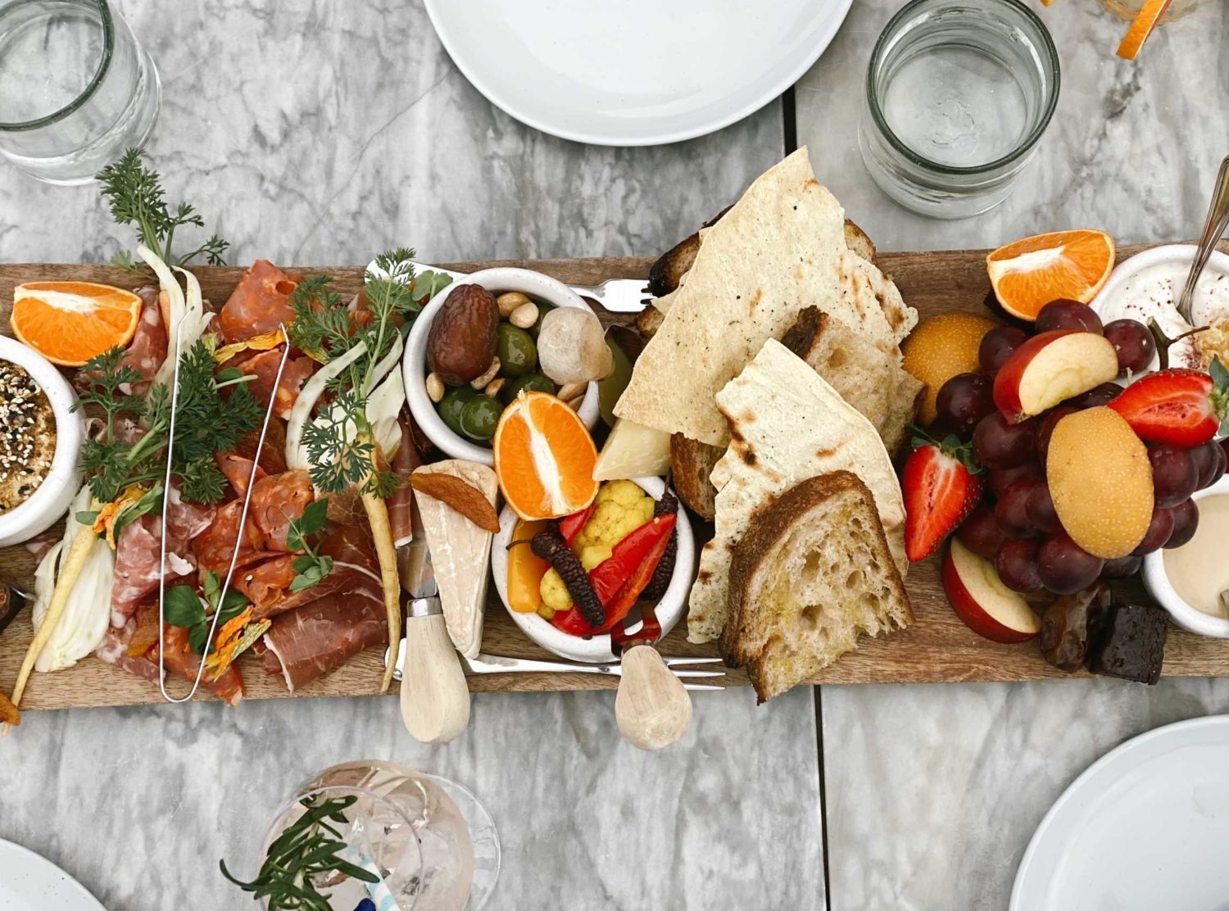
Operator: Find the depth of the crusty bread slice at (810, 582). (in mm) Roughly is fine.
Robot: The crusty bread slice at (810, 582) sits 775 mm from the camera.
Operator: Edge to edge, how wide is the crusty bread slice at (810, 582)? (in mm) Roughly is fine.
Robot: The crusty bread slice at (810, 582) has a width of 90 mm.
Operator: Which is larger in absolute terms, the metal serving tongs at (238, 534) or the green herb sprig at (354, 385)?
Robot: Of the metal serving tongs at (238, 534) and the green herb sprig at (354, 385), the one you would call bigger is the metal serving tongs.
Operator: Next: overall length of the silver fork at (569, 668). (in mm) Roughly is fine.
Robot: The overall length of the silver fork at (569, 668) works out to 172 mm.
